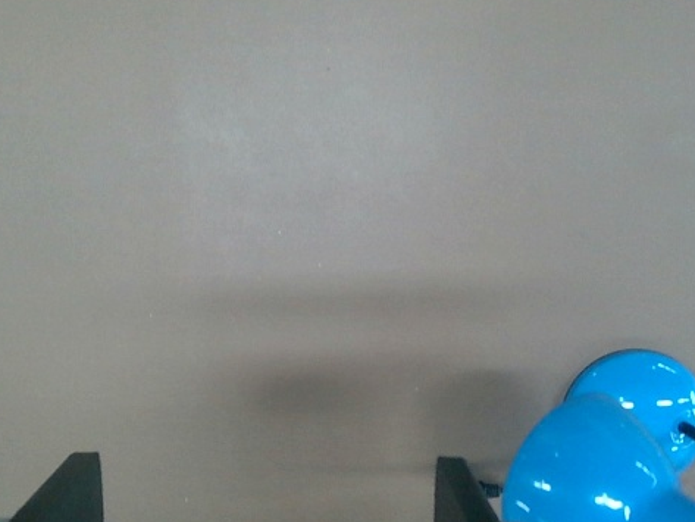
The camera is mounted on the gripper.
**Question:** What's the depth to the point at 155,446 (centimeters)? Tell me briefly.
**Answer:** From the lens, the point at 155,446 is about 55.0 centimeters away.

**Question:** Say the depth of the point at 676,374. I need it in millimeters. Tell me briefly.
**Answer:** The distance between the lens and the point at 676,374 is 558 millimeters.

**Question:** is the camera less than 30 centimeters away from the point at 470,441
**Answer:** Nope.

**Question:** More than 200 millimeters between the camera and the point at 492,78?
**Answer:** Yep.

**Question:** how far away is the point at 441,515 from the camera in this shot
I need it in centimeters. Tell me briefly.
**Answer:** From the viewpoint of this photo, the point at 441,515 is 14.4 centimeters away.

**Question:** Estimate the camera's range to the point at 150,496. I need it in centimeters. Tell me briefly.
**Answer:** From the lens, the point at 150,496 is about 55.4 centimeters away.

